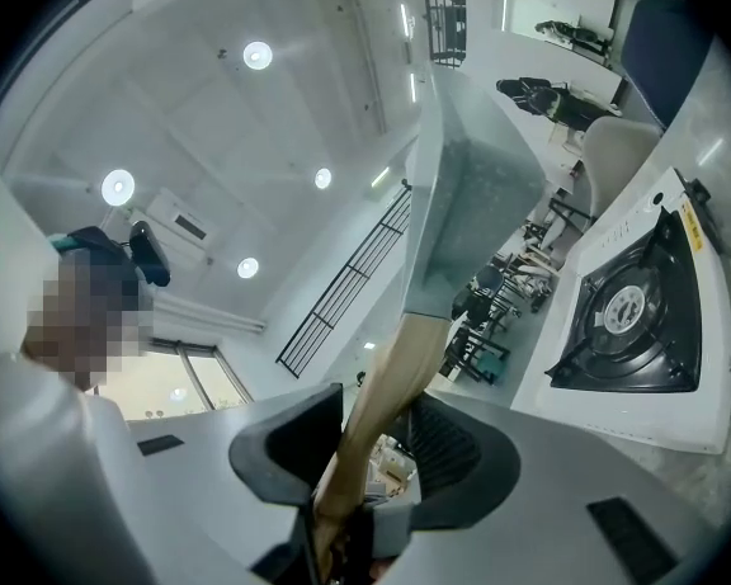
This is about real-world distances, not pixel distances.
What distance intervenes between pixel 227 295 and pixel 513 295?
21.321ft

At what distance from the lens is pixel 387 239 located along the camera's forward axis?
17.108 ft

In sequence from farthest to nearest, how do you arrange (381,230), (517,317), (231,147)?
1. (381,230)
2. (231,147)
3. (517,317)

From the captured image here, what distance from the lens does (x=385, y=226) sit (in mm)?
5364

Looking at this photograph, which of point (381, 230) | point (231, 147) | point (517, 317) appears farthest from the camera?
point (381, 230)

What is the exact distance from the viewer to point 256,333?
16.216ft

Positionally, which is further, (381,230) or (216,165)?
(381,230)

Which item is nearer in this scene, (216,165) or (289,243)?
(216,165)

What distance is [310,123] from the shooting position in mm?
4250

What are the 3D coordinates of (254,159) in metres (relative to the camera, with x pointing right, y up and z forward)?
(-2.713, 3.221, 3.777)

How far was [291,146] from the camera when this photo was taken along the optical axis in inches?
168.01

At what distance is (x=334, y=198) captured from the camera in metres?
6.053

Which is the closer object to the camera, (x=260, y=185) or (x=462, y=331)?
(x=462, y=331)

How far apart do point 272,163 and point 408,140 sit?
5.199m

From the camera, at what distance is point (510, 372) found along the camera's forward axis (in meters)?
1.780

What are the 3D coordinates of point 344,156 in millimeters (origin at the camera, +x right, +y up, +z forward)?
(-735, 4559, 5677)

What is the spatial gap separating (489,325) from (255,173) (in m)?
6.163

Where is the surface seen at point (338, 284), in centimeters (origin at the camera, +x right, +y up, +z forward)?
(-71.3, 19.8, 498.8)

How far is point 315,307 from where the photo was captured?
4.863m

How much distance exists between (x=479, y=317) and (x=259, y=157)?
19.718 ft

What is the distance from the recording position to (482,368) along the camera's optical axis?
6.646ft

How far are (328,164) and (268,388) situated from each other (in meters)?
6.360

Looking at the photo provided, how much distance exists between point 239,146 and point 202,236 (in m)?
2.467
